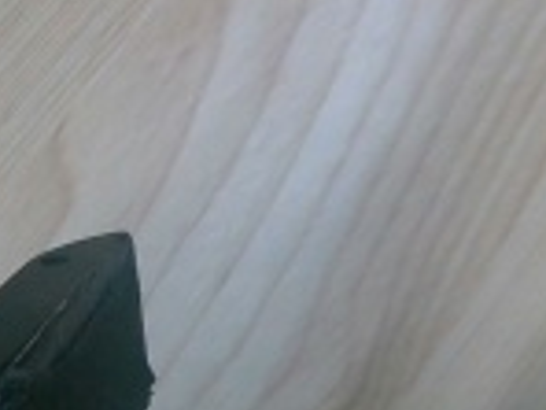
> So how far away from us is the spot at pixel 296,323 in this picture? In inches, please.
around 5.6 inches
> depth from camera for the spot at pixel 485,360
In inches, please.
around 5.2 inches
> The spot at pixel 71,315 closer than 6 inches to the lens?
yes
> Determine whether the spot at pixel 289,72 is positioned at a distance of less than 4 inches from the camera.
no
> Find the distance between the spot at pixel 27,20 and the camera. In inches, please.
around 7.0 inches
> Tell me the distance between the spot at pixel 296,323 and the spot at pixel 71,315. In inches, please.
around 2.5 inches
